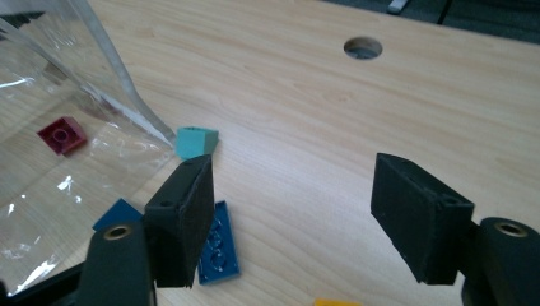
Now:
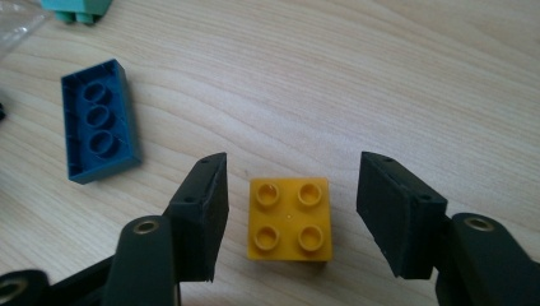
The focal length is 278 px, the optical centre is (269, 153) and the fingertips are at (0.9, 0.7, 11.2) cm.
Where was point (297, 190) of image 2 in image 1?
out of view
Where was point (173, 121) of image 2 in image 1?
[259, 245]
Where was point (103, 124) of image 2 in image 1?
[217, 245]
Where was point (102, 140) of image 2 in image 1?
[216, 257]
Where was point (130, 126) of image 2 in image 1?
[234, 248]
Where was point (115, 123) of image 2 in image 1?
[223, 244]
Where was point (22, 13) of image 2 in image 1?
[157, 151]
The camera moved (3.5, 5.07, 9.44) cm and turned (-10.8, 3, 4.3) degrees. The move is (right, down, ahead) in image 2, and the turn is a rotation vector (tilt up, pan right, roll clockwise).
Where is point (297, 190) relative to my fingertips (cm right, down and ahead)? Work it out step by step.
Match in image 1: out of view, so can't triangulate
Estimated depth ≈ 10.9 cm
Right of the camera = (x - centre x) · depth / focal length = (297 - 269) · 10.9 / 278 = 1.1 cm
Down from the camera = (y - centre y) · depth / focal length = (190 - 153) · 10.9 / 278 = 1.5 cm
From the fingertips = (right, down, depth) - fingertips = (1.1, 1.5, 10.9) - (0.9, 0.7, 11.2) = (0.2, 0.8, -0.3) cm
Between the fingers? yes
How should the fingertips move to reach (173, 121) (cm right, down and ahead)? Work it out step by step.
Match in image 1: (259, 245)
Lens distortion: small
Without the rotation = (259, 245) rotated by (10.8, -3, -4.3) degrees = (250, 191)
Disparity in x = 250 - 173 = 77 px
Pixels from centre = 250 - 269 = -19 px
Depth = (focal length · move right - pixels from centre · move ahead) / disparity = (278 · 3.5 - (-19) · 9.44) / 77 = (973 - (-179.36)) / 77 = 1152.36 / 77 = 15.0 cm
Right of the camera = (x - centre x) · depth / focal length = (173 - 269) · 15.0 / 278 = -5.2 cm
Down from the camera = (y - centre y) · depth / focal length = (121 - 153) · 15.0 / 278 = -1.7 cm
From the fingertips = (right, down, depth) - fingertips = (-5.2, -1.7, 15.0) - (0.9, 0.7, 11.2) = (-6.1, -2.4, 3.8) cm
Between the fingers? no
